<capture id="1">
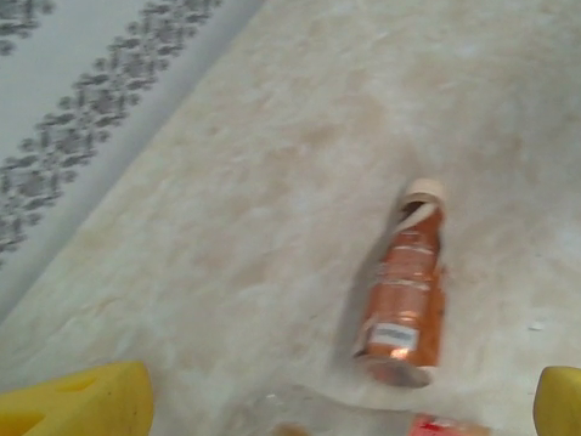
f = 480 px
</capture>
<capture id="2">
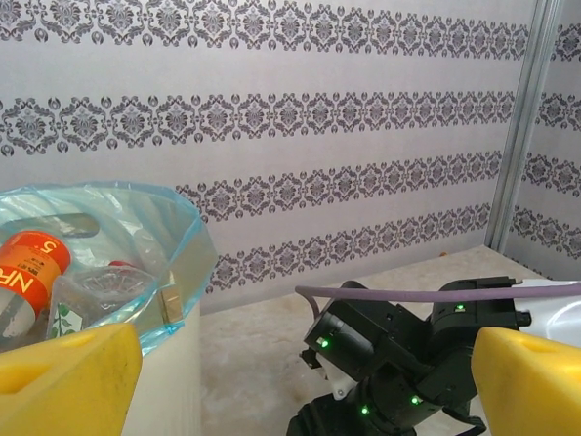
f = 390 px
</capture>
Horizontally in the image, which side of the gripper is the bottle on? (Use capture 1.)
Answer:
Right.
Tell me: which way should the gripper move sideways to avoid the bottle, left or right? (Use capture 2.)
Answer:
Right.
